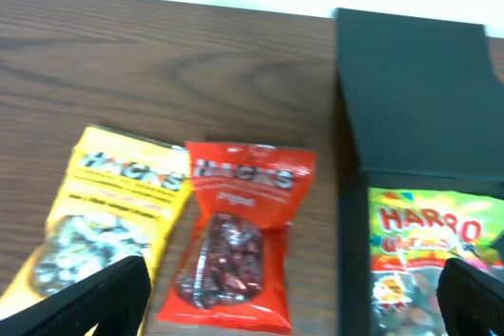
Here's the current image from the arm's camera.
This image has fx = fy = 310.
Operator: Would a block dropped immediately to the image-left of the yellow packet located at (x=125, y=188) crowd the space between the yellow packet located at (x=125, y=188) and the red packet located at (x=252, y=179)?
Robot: No.
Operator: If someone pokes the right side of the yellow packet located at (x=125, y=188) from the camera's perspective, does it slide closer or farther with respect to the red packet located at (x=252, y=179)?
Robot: Farther.
